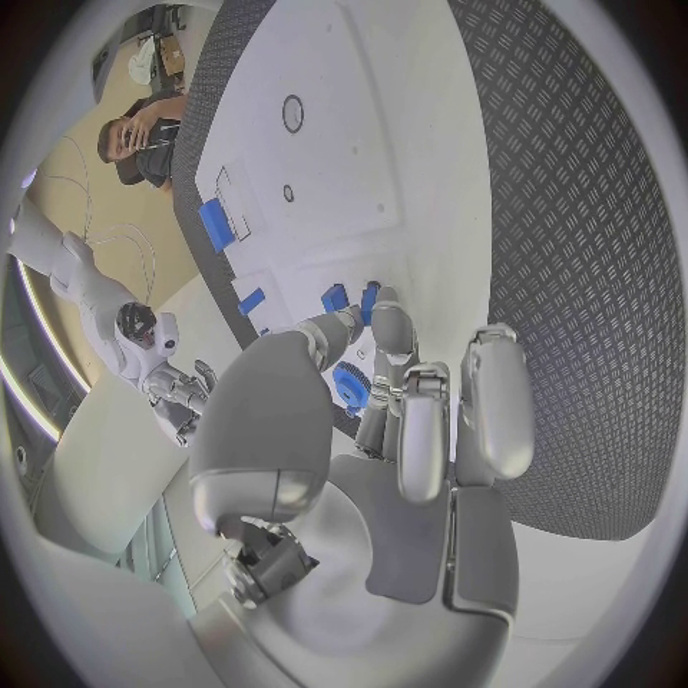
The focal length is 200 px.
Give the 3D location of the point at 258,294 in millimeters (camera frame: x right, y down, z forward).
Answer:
(-123, -57, 251)

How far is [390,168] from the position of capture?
0.289ft

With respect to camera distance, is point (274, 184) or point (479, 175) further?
point (274, 184)

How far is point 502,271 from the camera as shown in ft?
0.295

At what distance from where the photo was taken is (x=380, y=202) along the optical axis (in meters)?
0.102

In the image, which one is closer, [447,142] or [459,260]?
[447,142]

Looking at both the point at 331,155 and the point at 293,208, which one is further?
the point at 293,208

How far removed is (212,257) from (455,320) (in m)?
0.506

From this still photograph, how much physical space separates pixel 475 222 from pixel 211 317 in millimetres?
1819

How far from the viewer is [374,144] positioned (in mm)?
83

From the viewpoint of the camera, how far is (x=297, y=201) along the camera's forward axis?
0.137 meters

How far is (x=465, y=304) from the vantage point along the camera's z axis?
0.108m

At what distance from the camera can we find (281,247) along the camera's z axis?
185 millimetres

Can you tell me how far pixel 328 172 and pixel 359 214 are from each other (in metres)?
0.030

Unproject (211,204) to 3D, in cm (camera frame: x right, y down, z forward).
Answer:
(-18.8, -15.7, 20.5)

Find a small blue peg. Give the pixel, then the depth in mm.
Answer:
(367, 301), 130 mm

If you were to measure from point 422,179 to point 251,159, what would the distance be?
15.8 centimetres

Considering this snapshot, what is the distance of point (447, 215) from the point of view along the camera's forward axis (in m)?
0.087
